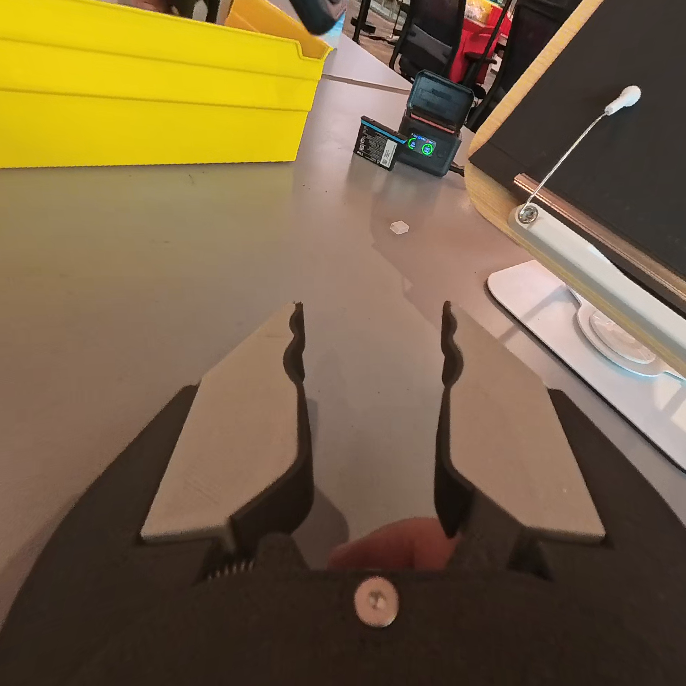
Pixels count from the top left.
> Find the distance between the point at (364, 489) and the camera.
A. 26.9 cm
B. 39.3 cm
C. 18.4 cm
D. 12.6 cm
C.
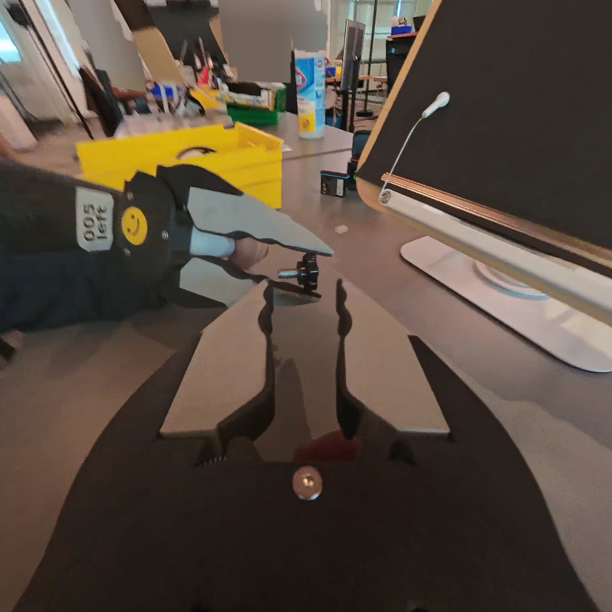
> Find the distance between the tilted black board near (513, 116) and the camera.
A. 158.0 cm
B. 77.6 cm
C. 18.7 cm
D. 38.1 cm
C.
